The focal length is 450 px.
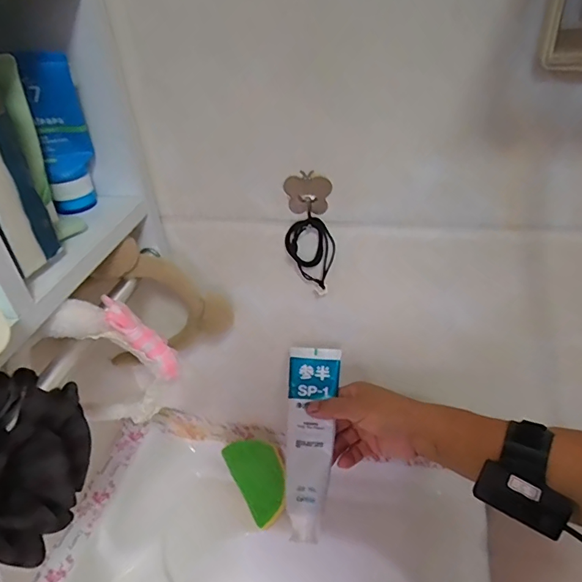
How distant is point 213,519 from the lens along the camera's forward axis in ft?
2.025

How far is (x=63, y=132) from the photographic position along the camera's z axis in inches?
15.21

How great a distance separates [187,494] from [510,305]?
48.9 centimetres

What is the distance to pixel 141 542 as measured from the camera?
58.3 centimetres

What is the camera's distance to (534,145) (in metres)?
0.368

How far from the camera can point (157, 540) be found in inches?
23.09

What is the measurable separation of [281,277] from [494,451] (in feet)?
0.874

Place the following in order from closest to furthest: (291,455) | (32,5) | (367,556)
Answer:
(32,5) → (291,455) → (367,556)

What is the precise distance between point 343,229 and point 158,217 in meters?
0.191

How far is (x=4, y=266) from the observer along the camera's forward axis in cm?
27.9

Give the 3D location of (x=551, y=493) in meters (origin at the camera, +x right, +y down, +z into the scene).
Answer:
(0.217, 0.168, 0.375)

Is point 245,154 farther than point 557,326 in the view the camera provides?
No

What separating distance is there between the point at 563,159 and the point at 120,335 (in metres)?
0.385

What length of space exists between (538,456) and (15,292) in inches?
17.00

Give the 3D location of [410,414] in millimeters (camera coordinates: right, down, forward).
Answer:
(120, 124, 450)

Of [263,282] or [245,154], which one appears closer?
[245,154]

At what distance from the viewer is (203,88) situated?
0.390m

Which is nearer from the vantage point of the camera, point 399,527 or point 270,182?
point 270,182

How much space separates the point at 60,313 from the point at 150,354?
0.077 meters

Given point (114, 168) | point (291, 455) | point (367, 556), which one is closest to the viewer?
point (114, 168)

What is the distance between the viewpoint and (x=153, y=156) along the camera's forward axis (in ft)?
1.414

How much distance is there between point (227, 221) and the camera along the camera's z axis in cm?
46.1

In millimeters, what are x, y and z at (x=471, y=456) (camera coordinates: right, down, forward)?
(171, 157, 427)
